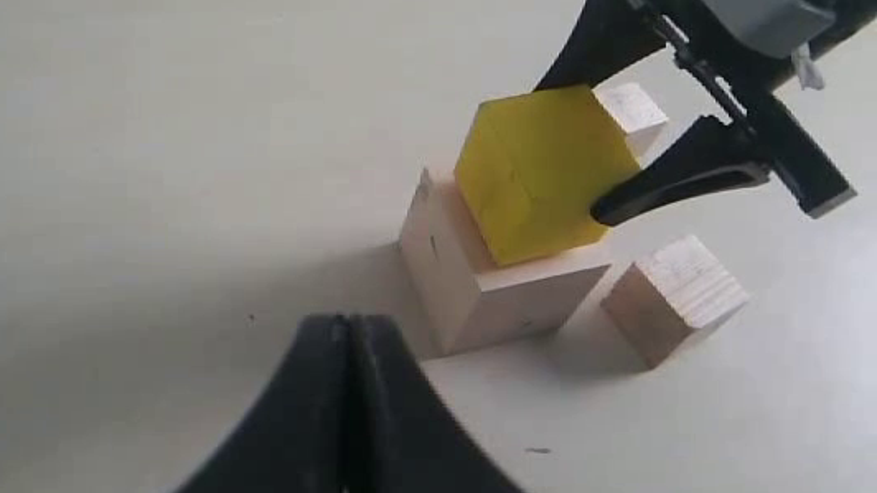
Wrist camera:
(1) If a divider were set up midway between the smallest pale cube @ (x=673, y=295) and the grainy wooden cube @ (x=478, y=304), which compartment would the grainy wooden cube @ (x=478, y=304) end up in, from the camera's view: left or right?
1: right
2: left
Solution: 2
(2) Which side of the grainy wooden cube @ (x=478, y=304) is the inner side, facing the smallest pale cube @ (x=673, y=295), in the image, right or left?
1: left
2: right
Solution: 2
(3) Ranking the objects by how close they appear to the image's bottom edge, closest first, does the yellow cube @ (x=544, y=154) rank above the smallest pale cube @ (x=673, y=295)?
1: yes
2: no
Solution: 2
